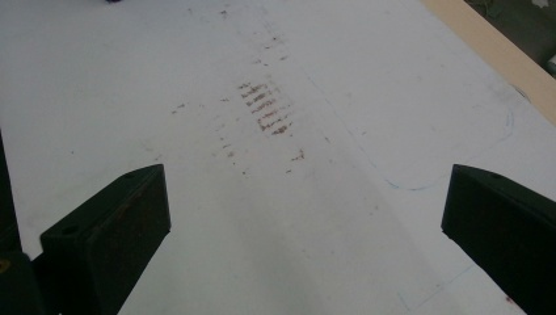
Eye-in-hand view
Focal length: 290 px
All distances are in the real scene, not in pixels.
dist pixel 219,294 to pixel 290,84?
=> about 21.5 cm
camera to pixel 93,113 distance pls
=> about 28.3 cm
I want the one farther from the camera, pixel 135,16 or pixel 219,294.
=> pixel 135,16
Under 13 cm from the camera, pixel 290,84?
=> no
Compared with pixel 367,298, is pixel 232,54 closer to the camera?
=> no
